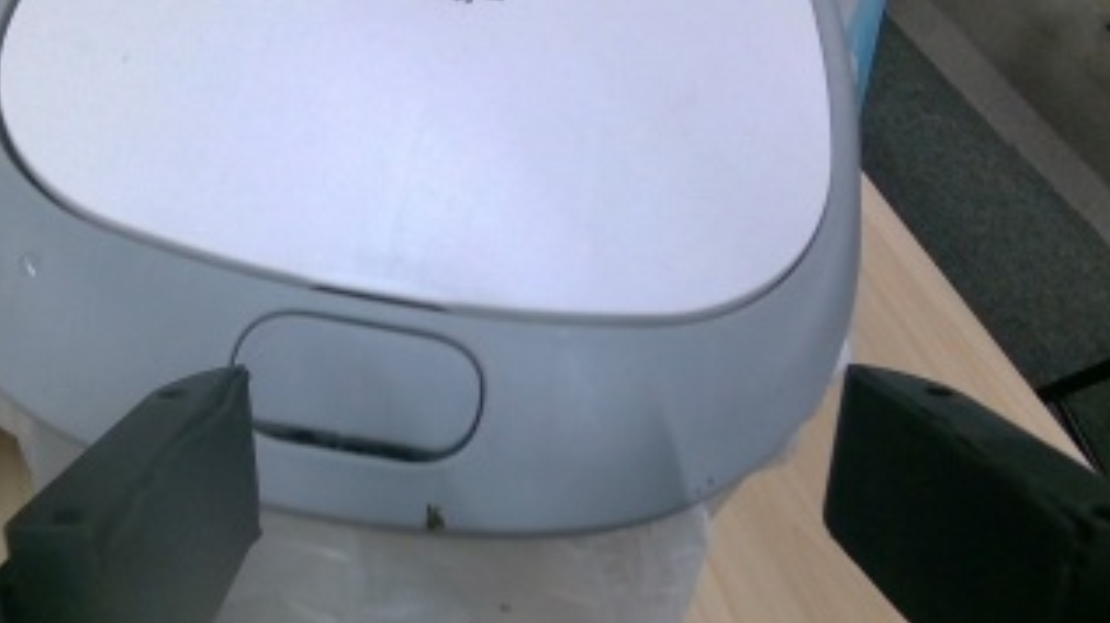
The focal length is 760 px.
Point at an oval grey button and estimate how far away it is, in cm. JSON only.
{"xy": [365, 386], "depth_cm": 12.6}
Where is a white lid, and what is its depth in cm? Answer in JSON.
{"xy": [533, 145], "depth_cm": 14.6}
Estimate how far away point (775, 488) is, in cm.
39.5
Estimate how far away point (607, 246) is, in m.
0.139
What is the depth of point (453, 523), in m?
0.123
